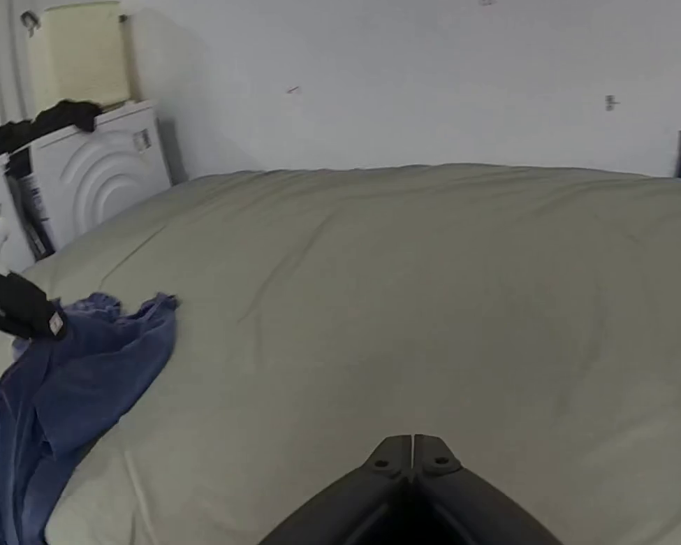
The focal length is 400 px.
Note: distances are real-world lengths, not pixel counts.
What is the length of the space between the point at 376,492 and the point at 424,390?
300mm

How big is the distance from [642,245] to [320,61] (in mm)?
1085

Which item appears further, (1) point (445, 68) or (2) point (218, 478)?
(1) point (445, 68)

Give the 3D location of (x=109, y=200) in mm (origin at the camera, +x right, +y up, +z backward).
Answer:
(-847, 251, -1290)

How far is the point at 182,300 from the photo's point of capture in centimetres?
61.6

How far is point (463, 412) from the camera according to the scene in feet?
1.081

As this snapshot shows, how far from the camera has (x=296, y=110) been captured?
1301mm

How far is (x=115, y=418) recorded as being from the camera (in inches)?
15.74

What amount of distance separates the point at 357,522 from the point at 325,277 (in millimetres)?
524

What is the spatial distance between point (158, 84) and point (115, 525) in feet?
5.660

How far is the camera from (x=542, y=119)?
3.159 ft

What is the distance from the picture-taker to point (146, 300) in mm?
632

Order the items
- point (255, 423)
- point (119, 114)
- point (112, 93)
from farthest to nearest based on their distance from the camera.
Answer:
point (112, 93), point (119, 114), point (255, 423)

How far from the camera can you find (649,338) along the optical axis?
0.337m

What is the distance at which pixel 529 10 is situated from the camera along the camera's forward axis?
83.3cm

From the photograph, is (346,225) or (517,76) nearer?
(346,225)

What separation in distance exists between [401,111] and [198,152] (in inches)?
35.87

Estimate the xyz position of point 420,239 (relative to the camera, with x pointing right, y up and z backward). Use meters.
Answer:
(0.132, 0.056, -0.652)

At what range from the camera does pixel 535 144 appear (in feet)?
3.300

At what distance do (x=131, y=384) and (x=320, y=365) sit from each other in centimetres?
23.6

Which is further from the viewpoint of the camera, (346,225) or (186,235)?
(186,235)

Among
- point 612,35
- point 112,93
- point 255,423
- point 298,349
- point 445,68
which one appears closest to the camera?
point 255,423

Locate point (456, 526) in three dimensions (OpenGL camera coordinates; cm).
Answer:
(2.1, -5.1, -6.6)
